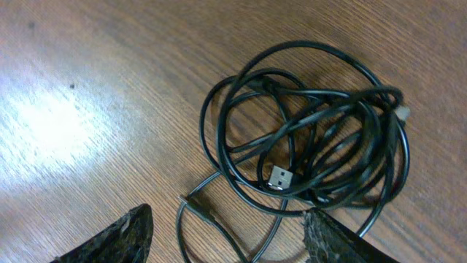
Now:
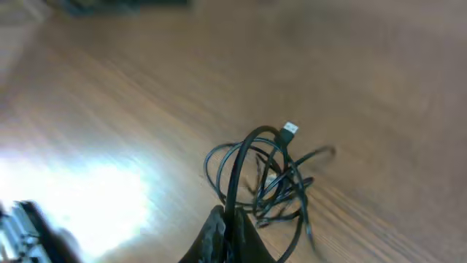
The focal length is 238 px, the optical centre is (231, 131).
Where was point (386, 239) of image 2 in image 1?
[389, 219]
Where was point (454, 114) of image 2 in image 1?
out of view
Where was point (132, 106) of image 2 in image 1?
out of view
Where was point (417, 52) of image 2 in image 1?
out of view
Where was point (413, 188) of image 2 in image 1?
[462, 129]
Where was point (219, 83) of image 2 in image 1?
out of view
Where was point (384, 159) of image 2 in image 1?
[416, 71]
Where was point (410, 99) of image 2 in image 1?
out of view
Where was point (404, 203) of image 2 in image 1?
[438, 157]
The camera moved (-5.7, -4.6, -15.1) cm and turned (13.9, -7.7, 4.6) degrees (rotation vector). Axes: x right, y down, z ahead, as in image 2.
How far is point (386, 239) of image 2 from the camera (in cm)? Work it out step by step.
Match in image 1: (389, 219)
Lens distortion: small
Without the rotation = (389, 219) rotated by (-13.9, 7.7, -4.6) degrees = (478, 290)
Shift in x = 478 - 386 = 92 px
Pixels from centre = 478 - 231 = 247 px
Depth = (focal length * move right - pixels from centre * move ahead) / shift = (238 * (-5.7) - 247 * (-15.1)) / 92 = (-1356.6 - (-3729.7)) / 92 = 2373.1 / 92 = 25.8 cm
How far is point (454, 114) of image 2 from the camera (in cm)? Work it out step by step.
Match in image 1: out of view, so can't triangulate
Depth ≈ 26.5 cm
